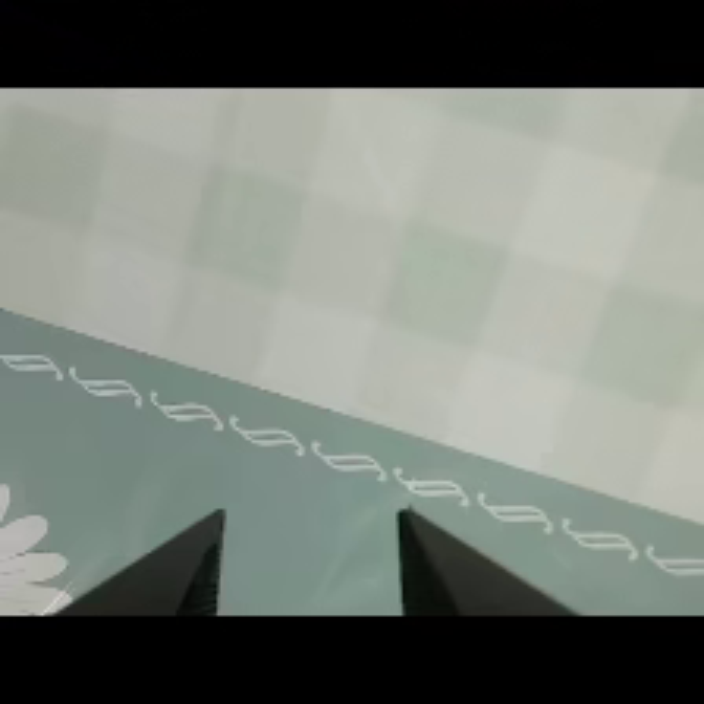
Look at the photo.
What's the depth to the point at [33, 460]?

about 12.6 in

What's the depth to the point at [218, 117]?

about 10.9 in

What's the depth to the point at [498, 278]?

about 10.9 in

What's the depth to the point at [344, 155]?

about 10.7 in

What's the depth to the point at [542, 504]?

about 11.6 in

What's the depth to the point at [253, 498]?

about 12.3 in

